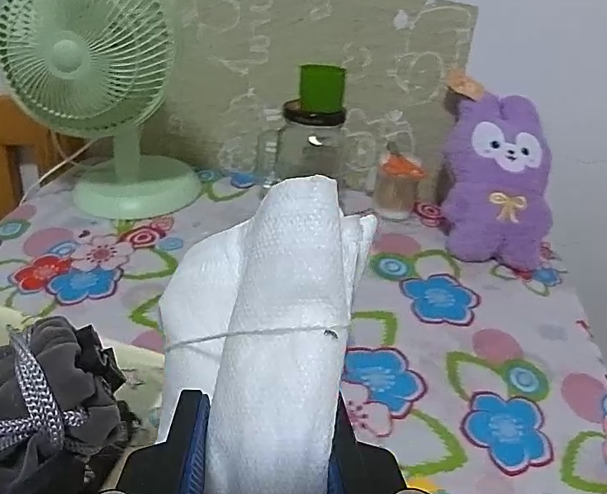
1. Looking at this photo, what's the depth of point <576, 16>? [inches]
Approx. 21.6 in.
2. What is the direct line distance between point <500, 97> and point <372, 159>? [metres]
Approx. 0.199 m.
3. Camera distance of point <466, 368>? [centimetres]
Approx. 41.4 cm.
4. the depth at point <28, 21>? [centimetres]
Approx. 42.8 cm.
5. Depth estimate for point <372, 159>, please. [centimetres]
Approx. 69.7 cm.
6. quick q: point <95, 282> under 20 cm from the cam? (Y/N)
N.
